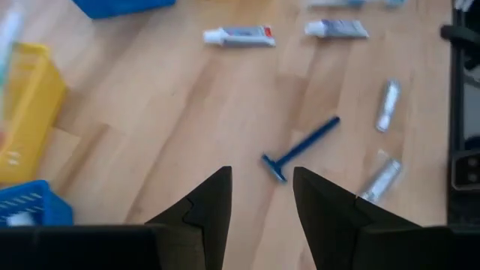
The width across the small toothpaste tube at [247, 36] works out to 2.6 cm.
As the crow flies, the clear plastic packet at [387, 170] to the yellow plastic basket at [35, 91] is 39.3 cm.
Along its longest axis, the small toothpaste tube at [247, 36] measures 9.8 cm.
